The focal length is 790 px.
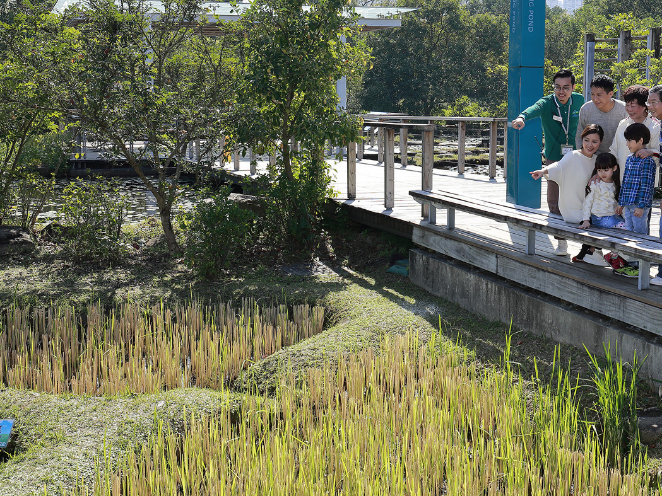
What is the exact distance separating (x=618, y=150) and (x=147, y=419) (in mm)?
3666

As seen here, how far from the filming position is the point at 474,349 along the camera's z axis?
5.83 m

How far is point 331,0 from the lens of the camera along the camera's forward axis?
8679 mm

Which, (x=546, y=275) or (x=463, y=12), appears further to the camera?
(x=463, y=12)

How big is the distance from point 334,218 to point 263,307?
109 inches

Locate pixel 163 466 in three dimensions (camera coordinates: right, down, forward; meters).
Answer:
(-0.86, 1.13, 4.16)

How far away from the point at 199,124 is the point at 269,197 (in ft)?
3.80

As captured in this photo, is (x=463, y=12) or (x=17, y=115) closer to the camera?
(x=17, y=115)

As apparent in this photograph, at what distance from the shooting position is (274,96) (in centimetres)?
894

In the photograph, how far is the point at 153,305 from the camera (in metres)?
7.52

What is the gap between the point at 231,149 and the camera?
930cm

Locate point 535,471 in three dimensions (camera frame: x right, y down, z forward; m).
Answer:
(1.01, 1.10, 3.84)

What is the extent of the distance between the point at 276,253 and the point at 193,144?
9562 millimetres

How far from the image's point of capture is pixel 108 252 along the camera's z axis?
9.17 meters

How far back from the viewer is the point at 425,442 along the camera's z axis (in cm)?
422

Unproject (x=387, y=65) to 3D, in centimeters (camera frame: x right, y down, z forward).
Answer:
(233, -760, 3234)

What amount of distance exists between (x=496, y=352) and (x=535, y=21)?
147 inches

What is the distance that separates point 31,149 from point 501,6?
1761 inches

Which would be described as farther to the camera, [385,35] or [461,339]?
[385,35]

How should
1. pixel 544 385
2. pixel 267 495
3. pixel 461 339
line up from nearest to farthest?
pixel 267 495 < pixel 544 385 < pixel 461 339

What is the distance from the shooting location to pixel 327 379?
207 inches

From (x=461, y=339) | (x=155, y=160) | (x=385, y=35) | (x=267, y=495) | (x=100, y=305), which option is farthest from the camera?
(x=385, y=35)

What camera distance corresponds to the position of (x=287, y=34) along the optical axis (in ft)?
28.8
